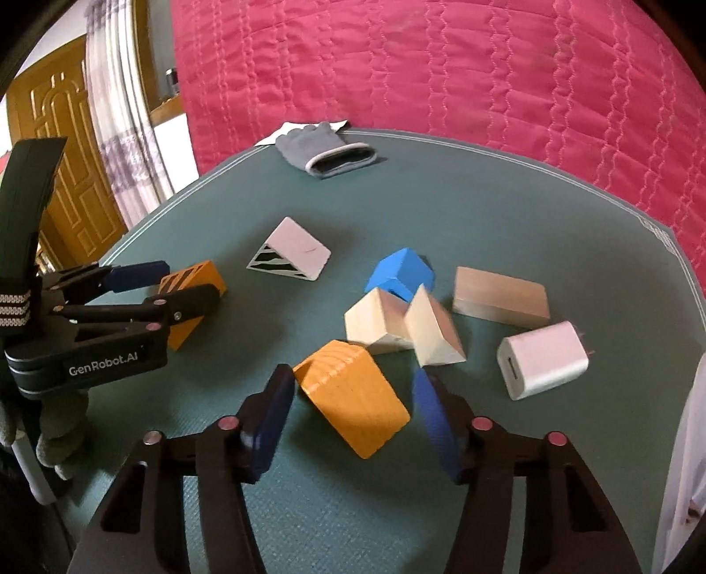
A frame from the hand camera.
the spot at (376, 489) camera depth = 95 mm.
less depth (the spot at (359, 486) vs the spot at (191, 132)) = The spot at (359, 486).
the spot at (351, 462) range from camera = 104 mm.
